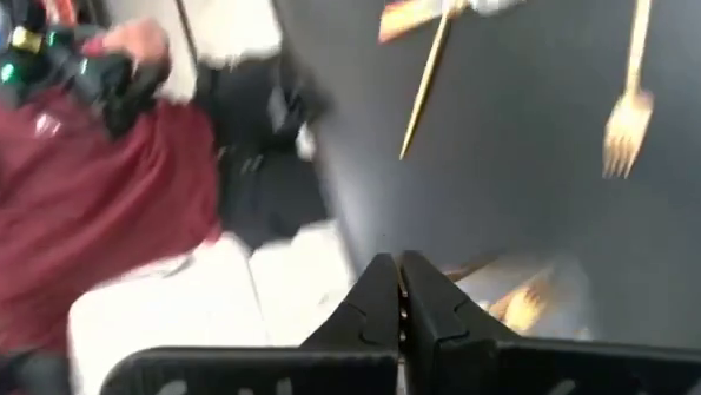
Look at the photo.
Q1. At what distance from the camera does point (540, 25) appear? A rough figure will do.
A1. About 345 millimetres

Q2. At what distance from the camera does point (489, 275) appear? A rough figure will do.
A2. About 400 millimetres

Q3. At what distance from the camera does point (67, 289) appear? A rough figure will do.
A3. About 745 millimetres

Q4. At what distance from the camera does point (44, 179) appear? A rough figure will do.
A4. About 680 millimetres

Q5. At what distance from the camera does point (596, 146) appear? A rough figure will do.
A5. About 326 millimetres

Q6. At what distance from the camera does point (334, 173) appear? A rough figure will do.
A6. About 537 millimetres

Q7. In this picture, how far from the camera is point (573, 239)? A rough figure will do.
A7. About 345 millimetres

